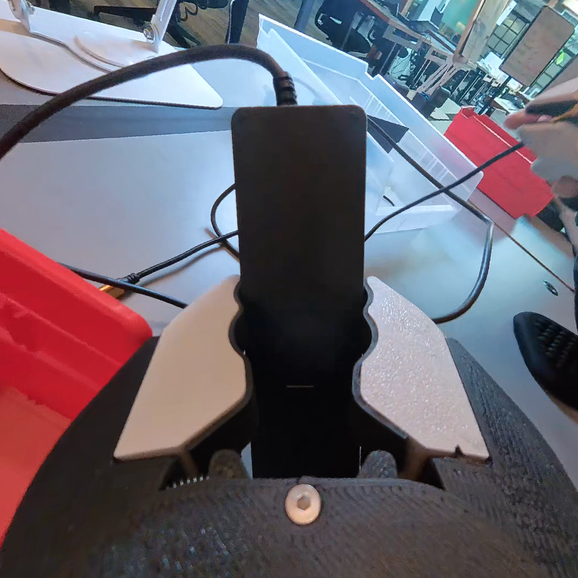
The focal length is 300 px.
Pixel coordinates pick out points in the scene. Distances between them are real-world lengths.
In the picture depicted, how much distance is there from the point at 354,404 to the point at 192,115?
40.8cm

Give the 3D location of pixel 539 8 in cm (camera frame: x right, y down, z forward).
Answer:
(387.2, -430.6, 455.7)

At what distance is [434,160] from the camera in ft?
1.43

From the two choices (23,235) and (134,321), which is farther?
(23,235)

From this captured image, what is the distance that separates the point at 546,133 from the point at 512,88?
391.7cm

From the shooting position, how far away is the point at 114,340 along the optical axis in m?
0.10

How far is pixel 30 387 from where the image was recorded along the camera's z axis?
0.14 m

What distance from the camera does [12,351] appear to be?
0.413 ft

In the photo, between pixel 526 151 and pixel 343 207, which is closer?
pixel 343 207

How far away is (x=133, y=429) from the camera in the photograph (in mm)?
66

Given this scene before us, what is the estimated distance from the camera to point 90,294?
92 millimetres

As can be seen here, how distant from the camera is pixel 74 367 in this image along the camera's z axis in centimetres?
12.0

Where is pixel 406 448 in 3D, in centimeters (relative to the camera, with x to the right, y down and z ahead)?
(2.5, 3.4, 6.1)

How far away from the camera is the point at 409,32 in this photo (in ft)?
9.09

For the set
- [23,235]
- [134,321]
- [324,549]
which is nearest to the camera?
[324,549]

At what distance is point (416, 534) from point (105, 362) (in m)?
0.11

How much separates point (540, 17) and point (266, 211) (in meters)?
2.68

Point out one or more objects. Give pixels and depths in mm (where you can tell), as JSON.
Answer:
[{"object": "black USB hub", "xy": [298, 190], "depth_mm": 105}, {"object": "table", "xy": [110, 194], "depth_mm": 252}, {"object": "white stand", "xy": [76, 55], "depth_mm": 342}, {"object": "red bin", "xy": [26, 329], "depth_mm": 113}, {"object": "clear plastic tray", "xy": [392, 105]}]
